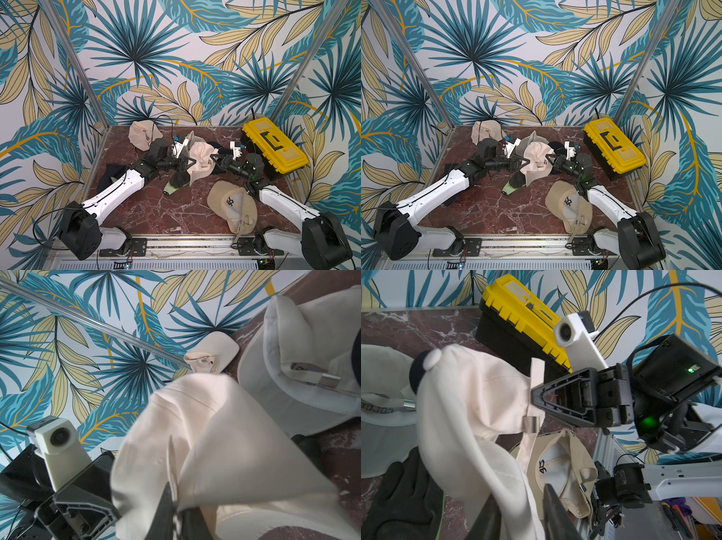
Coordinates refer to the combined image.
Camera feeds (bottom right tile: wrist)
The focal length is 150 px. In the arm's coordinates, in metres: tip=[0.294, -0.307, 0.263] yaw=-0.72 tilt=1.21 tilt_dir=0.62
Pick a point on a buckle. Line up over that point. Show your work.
Buckle: at (531, 427)
Going straight down, the gripper lands at: (446, 518)
Offset right in the image ≈ 0.023 m
Offset up in the image ≈ 0.059 m
Image right, in the arm's axes = (cos(yaw), sin(yaw)) = (cos(-0.72), sin(-0.72)) = (0.752, -0.659)
Image up, in the arm's axes = (-sin(yaw), cos(yaw)) = (0.659, 0.752)
Move = offset right × image right + offset up × image up = 0.023 × (0.752, -0.659) + 0.059 × (0.659, 0.752) = (0.056, 0.029) m
Target = tip + move = (0.294, -0.307) + (0.056, 0.029) = (0.350, -0.278) m
Distance to move = √(0.056² + 0.029²) = 0.063 m
Lined up before moving (within 0.02 m)? 0.063 ≥ 0.02, so no
